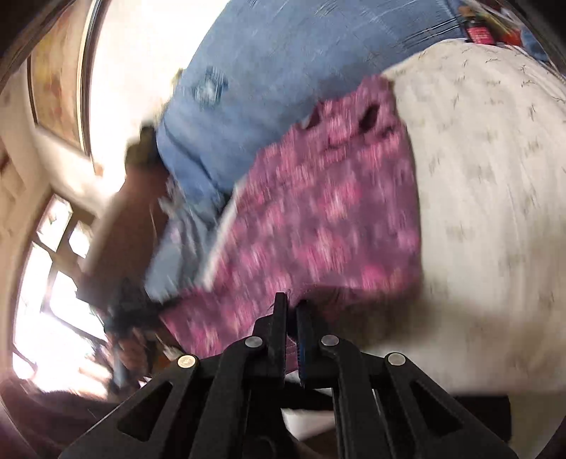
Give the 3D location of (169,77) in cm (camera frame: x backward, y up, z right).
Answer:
(-61.3, 67.0, -47.8)

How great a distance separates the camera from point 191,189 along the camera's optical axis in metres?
0.83

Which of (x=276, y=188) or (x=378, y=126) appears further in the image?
(x=276, y=188)

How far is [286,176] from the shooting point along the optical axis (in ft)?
1.24

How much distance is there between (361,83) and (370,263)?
36.1 centimetres

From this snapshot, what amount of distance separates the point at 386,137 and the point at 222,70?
490 millimetres

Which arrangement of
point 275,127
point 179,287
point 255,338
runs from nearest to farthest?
point 255,338, point 275,127, point 179,287

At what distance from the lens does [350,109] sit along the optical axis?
335mm

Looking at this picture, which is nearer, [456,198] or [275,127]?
[456,198]

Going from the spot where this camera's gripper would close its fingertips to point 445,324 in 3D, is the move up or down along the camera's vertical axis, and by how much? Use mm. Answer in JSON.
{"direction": "down", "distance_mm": 25}

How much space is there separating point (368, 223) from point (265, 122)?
45.3 centimetres

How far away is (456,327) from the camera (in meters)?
0.11

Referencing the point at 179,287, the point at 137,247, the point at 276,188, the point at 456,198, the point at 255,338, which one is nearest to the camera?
the point at 255,338

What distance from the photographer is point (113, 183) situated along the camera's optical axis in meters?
1.03

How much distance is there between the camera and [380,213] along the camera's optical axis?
0.644ft

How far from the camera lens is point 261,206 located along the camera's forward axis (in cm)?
41.6

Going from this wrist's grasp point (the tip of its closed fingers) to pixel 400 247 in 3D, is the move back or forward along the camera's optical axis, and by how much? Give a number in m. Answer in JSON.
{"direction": "forward", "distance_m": 0.039}

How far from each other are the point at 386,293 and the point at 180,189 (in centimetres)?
94.4

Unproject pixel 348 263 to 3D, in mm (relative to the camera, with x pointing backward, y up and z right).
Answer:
(-207, -22, 62)

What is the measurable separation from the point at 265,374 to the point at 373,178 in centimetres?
21.8

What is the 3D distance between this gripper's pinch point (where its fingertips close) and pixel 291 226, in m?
0.19

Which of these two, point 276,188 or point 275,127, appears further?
point 275,127

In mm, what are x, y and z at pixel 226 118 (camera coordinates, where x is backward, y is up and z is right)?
(-549, 356, -172)

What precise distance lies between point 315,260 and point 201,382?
0.20 metres

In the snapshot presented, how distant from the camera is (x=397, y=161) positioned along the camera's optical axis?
0.20m

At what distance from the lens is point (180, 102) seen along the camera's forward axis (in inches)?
22.10

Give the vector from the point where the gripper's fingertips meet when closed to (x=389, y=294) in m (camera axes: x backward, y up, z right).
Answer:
(-0.034, -0.009, 0.085)
